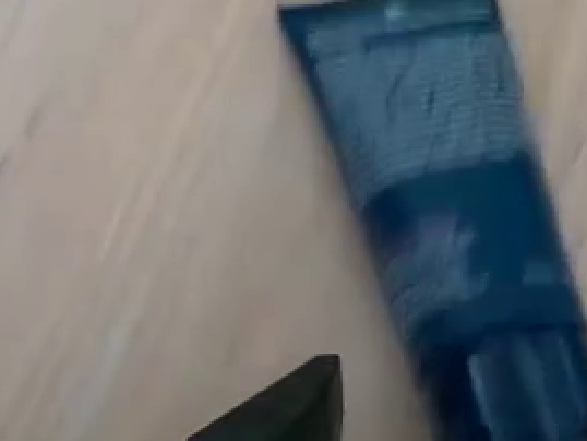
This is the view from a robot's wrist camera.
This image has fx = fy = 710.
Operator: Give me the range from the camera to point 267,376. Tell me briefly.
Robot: The estimated depth of point 267,376 from the camera is 12.4cm.
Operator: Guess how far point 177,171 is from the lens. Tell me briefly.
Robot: Point 177,171 sits 13.9cm from the camera.
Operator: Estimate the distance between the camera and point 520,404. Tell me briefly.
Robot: Measured from the camera, point 520,404 is 9.5cm away.
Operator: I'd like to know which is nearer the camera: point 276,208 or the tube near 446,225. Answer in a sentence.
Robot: In the comparison between point 276,208 and the tube near 446,225, the closer to the camera is the tube near 446,225.
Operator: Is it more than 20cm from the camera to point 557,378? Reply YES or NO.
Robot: NO
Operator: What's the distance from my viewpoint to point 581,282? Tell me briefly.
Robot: The z-distance from the camera to point 581,282 is 12.3cm.
